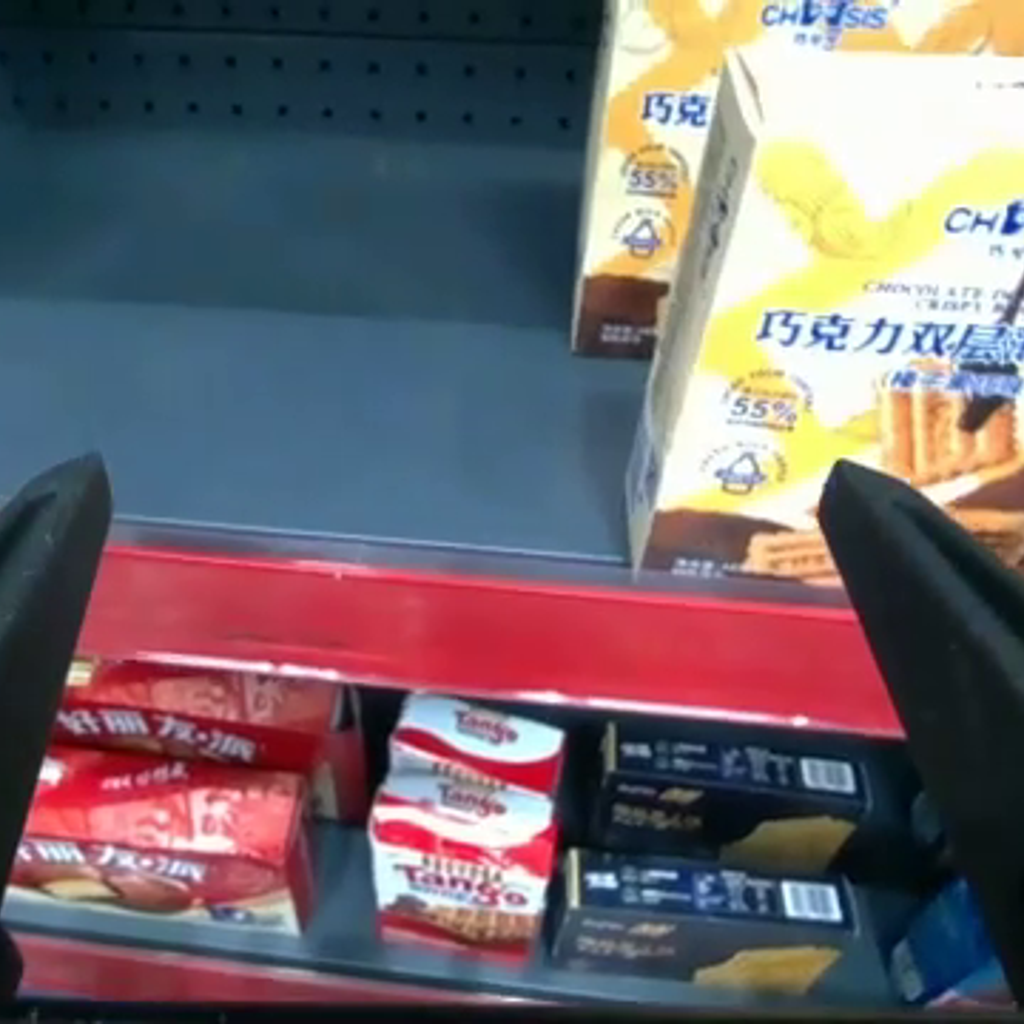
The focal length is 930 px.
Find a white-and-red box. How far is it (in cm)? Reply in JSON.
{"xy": [456, 740], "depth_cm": 55.1}
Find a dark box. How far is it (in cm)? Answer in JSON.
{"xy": [746, 797], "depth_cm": 57.8}
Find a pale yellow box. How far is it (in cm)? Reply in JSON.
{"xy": [999, 260], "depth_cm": 19.0}
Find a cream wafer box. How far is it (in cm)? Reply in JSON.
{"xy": [658, 155], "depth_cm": 29.5}
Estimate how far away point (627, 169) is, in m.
0.301
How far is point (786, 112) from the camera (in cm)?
17.9
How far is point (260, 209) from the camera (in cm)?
44.1
